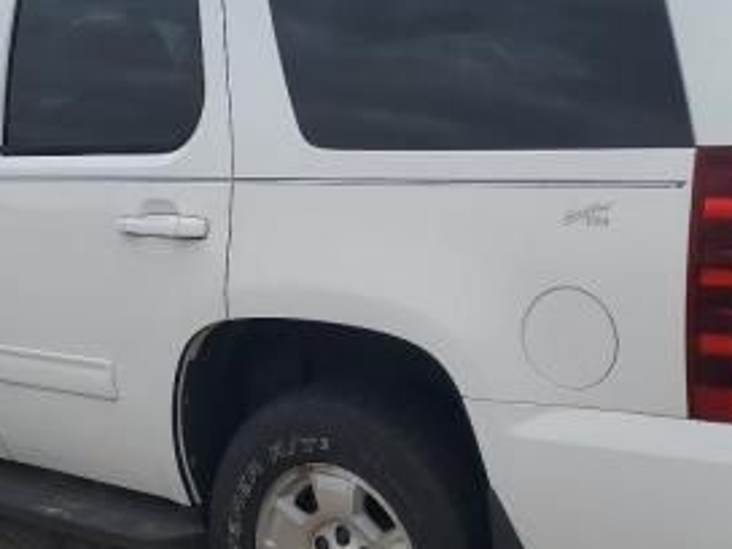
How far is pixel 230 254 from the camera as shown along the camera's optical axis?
3.19 metres

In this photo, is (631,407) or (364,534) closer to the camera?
(631,407)

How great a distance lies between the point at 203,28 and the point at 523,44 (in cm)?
90

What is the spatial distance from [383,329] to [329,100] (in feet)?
1.78

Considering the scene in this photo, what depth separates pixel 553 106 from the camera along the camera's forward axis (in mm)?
2712

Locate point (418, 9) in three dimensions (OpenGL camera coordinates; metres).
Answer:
(0.11, 0.57, -2.96)

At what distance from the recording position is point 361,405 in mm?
3075

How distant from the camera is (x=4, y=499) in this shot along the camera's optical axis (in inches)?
152

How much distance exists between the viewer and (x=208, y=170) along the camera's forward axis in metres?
3.25

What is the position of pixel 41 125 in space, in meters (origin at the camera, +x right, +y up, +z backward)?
(-0.88, 0.41, -3.71)

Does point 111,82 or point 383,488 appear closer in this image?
point 383,488

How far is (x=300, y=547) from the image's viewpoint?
324 centimetres

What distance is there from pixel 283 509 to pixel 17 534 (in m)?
1.81

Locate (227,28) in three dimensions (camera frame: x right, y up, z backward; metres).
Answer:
(-0.33, 0.59, -3.26)

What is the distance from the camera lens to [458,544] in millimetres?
2898

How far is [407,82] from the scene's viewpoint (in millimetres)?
2947

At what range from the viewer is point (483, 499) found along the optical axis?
2982 mm

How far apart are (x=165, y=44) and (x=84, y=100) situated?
33cm

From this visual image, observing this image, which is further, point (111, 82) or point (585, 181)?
point (111, 82)

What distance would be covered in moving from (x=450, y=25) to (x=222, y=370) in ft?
3.53

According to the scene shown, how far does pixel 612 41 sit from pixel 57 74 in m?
1.67
